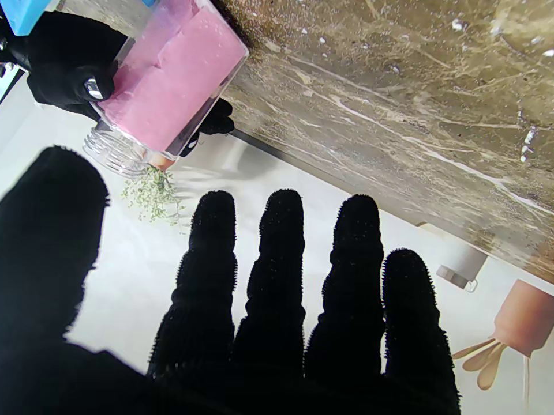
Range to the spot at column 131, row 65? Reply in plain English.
The distance from the camera to the spot at column 131, row 65 is 20.0 cm.
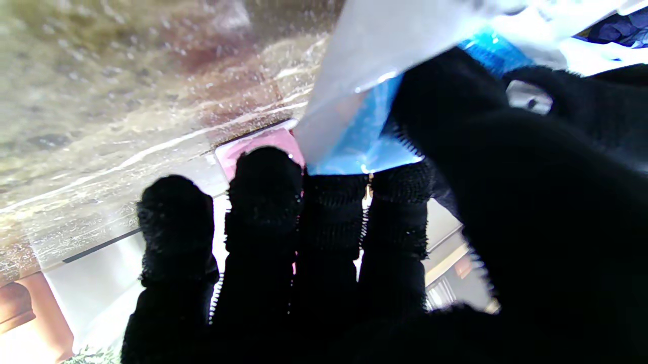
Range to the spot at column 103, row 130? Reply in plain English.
The distance from the camera to the spot at column 103, row 130 is 8.6 cm.
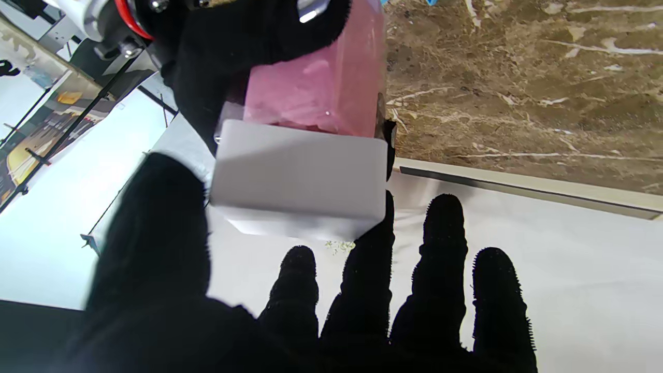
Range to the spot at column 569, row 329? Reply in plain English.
The distance from the camera to the spot at column 569, row 329 is 46.5 cm.
